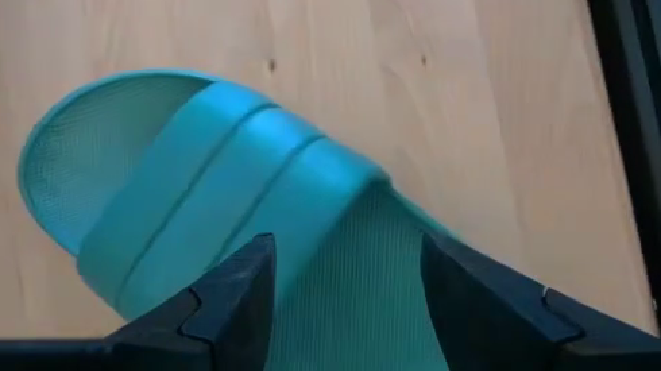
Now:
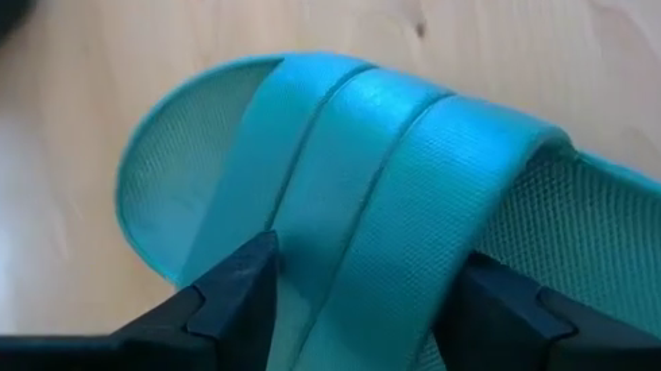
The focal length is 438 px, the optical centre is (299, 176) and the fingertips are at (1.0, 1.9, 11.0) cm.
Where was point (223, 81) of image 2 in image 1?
[131, 85]
